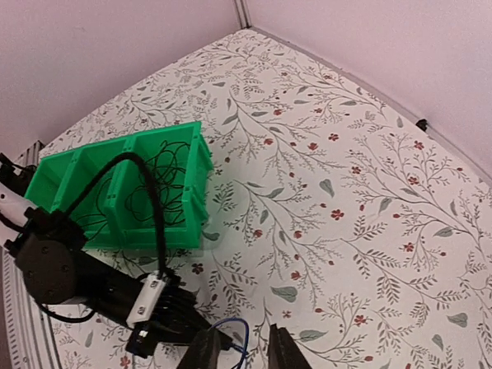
[INFO] Euclidean distance to the green divided bin @ (115, 214) from fingertips: 31cm
